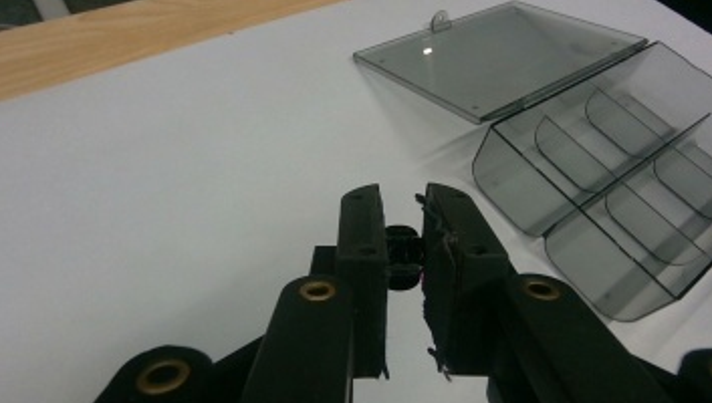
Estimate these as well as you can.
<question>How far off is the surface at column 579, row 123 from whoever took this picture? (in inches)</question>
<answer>About 12.4 inches.</answer>
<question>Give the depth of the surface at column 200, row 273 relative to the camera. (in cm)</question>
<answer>Its depth is about 21.9 centimetres.</answer>
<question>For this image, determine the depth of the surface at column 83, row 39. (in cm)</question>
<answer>I'd estimate 33.4 centimetres.</answer>
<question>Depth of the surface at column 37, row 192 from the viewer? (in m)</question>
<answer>That's 0.234 metres.</answer>
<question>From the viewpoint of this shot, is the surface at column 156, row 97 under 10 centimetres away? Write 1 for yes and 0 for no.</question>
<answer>0</answer>
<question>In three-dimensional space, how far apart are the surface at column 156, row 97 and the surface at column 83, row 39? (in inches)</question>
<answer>4.3 inches</answer>
